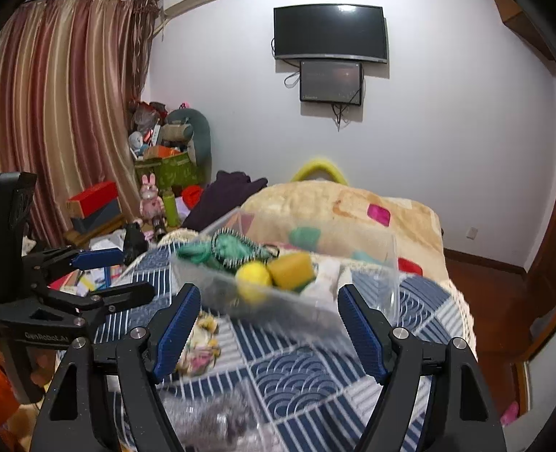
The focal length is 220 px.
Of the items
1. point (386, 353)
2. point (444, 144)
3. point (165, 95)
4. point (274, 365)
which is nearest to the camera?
point (386, 353)

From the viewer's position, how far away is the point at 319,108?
133.4 cm

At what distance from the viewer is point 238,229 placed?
1.242 feet

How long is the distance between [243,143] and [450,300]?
1.67m

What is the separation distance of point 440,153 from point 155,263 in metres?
1.63

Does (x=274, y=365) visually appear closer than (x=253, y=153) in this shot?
Yes

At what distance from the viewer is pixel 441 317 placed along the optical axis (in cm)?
20.8

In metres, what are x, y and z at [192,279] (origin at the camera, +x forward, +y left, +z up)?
(0.248, 0.102, -0.063)

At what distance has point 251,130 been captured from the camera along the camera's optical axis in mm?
1574

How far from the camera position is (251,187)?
89.8 cm

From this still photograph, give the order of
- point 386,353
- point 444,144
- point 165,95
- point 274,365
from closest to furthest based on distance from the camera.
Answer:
1. point 386,353
2. point 274,365
3. point 444,144
4. point 165,95

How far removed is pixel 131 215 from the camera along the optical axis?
1617 mm

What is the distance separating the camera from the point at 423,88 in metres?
1.00

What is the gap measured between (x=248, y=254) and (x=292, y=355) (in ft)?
0.43

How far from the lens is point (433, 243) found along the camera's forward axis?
620mm

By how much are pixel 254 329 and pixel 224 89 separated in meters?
1.75

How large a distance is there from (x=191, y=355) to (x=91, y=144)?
1.86 meters

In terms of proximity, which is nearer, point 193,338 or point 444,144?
point 193,338

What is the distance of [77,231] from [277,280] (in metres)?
1.16

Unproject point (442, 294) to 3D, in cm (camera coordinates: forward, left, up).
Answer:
(24.6, -23.7, -9.5)

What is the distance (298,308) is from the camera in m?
0.20

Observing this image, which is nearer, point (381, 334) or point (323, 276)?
point (381, 334)

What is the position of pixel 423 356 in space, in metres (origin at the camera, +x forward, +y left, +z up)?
(0.056, -0.052, -0.045)
